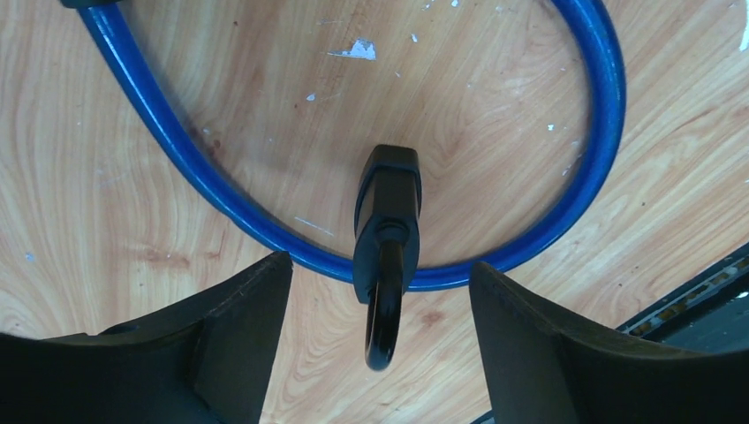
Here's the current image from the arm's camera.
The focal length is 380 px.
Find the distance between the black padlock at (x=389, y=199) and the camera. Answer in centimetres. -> 14.4 cm
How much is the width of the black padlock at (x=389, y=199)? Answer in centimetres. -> 2.4 cm
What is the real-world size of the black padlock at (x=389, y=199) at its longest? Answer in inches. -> 3.5 in
